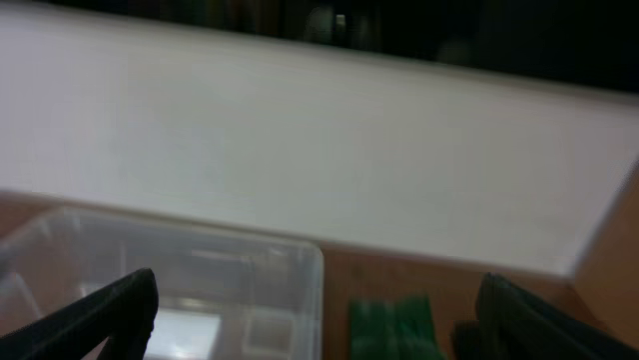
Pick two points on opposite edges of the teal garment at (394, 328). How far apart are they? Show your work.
Physical size ~ 12.2 cm
Edges: (351, 330), (434, 327)
Apparent size = sqrt((434 - 351)**2 + (330 - 327)**2) = 83 px
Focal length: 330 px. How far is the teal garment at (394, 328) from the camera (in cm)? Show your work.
Depth = focal length * physical size / apparent size = 330 * 12.2 / 83 = 48.5 cm
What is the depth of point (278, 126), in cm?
61.6
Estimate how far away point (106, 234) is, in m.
0.473
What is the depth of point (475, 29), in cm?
56.6
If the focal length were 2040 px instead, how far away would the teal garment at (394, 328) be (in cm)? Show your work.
Depth = focal length * physical size / apparent size = 2040 * 12.2 / 83 = 299.9 cm
